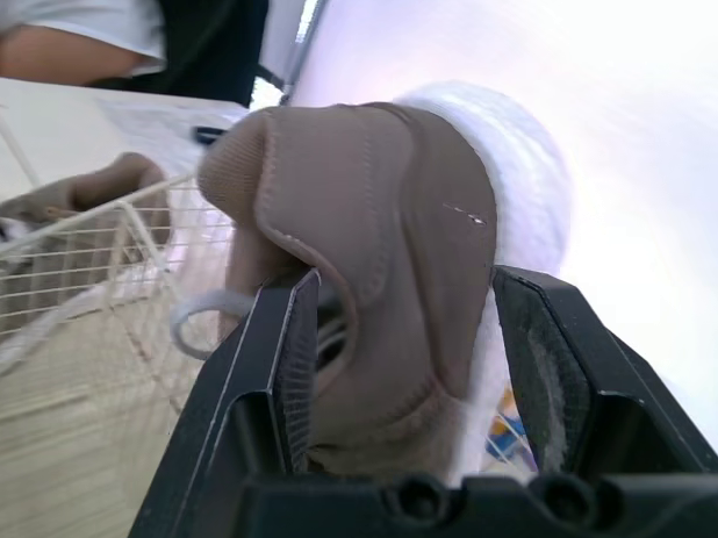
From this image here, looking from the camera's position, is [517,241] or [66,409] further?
[66,409]

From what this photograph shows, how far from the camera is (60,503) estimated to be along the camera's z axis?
0.266 metres

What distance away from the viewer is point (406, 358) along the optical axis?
11.2cm

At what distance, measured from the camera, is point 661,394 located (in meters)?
0.062

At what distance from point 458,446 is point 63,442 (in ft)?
0.942

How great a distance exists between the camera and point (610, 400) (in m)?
0.062

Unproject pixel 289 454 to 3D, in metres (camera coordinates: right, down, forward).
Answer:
(-0.010, 0.028, 0.067)

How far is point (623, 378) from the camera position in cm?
6.4

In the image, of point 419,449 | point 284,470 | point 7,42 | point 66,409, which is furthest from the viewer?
point 7,42

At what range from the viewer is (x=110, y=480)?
0.941 ft

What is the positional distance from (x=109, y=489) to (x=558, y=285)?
0.313 meters

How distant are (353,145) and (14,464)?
12.08 inches

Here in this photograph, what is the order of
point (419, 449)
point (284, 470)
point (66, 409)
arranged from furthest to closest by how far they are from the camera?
point (66, 409) > point (419, 449) > point (284, 470)

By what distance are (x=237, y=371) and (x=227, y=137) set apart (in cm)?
5.9

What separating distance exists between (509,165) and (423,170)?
3.0 cm

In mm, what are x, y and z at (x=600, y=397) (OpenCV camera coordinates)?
(34, 18, 63)

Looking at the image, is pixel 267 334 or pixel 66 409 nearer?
pixel 267 334

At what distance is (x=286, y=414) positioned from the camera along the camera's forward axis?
0.067 m

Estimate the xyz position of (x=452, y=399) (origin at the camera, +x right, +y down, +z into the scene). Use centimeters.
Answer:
(2.5, 3.5, 12.0)

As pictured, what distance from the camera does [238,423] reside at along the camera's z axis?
62 mm

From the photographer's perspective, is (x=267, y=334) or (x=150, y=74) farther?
(x=150, y=74)

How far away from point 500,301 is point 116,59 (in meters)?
0.934

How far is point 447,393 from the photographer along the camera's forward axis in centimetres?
11.9
